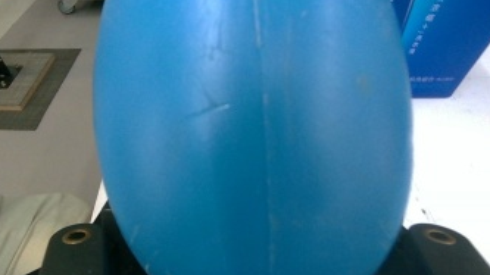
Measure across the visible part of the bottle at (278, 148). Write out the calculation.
Real size ≈ 6.2 cm
Edges: (97, 148), (411, 148)
Apparent size = 411 − 97 = 314 px
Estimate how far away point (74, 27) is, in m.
1.855
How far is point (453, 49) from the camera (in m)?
0.318
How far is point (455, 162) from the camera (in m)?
0.306
